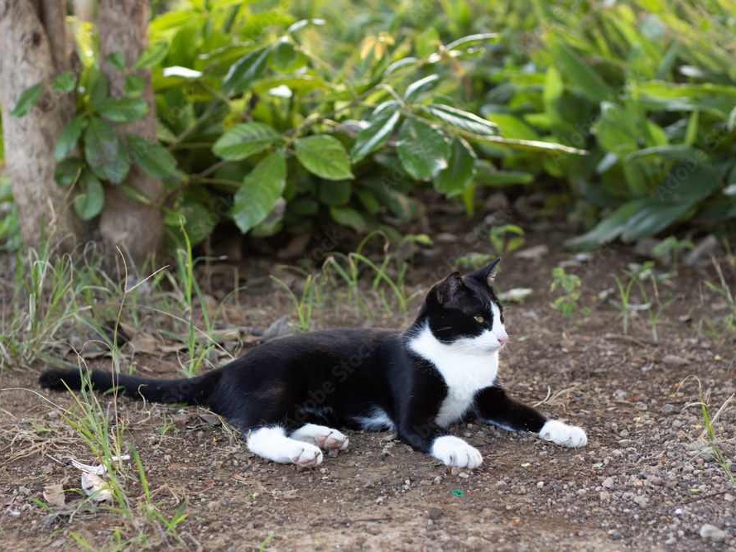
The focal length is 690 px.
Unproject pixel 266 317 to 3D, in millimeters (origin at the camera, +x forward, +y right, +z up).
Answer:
(3244, -478, -194)

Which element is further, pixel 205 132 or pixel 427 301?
pixel 205 132

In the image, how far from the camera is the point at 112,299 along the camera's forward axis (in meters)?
2.98

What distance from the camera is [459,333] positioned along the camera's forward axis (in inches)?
87.3

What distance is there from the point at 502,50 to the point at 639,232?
2259 mm

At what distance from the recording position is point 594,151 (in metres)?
4.23

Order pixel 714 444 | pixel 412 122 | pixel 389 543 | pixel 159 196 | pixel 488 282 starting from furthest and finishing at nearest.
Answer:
pixel 159 196 → pixel 412 122 → pixel 488 282 → pixel 714 444 → pixel 389 543

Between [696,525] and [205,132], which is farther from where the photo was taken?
[205,132]

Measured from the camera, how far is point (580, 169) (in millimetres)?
4291

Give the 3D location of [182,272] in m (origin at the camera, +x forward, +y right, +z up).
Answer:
(2.86, -0.77, 0.01)

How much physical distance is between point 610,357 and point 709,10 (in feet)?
8.54

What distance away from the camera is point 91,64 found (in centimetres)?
331

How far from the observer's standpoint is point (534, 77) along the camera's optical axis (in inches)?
166

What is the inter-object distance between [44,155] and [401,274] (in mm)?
1749

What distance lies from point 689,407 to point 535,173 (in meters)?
2.64

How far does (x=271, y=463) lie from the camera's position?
2.03 meters

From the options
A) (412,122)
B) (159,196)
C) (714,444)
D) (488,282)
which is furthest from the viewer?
(159,196)

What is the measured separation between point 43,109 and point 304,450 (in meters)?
2.04

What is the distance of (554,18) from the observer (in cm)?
480

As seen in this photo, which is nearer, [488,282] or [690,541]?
[690,541]

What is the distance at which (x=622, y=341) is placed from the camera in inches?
118

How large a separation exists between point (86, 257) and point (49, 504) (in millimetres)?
1744

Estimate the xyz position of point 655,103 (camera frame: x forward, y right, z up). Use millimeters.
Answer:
(3732, 1556, 932)
